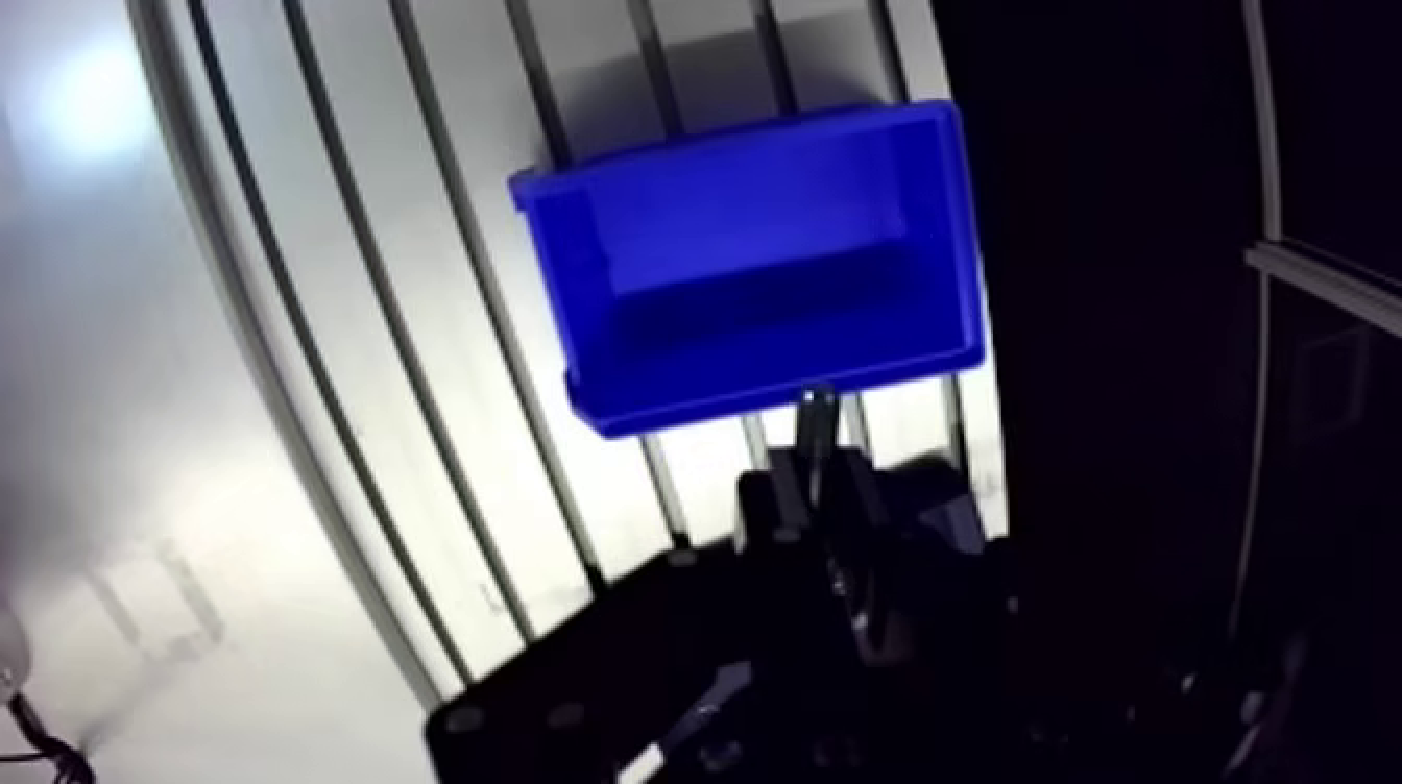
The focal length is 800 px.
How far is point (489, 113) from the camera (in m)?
0.327
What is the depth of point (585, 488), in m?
0.398
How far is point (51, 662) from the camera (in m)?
0.443
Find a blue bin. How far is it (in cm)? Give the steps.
Location: (756, 249)
Edge pixels: (554, 307), (972, 224)
Size in pixels = sqrt((972 - 554)^2 + (307 - 224)^2) = 426 px
Actual size: about 16.8 cm
Distance from the camera = focal length * actual size / size in pixels = 800 * 16.8 / 426 = 31.5 cm
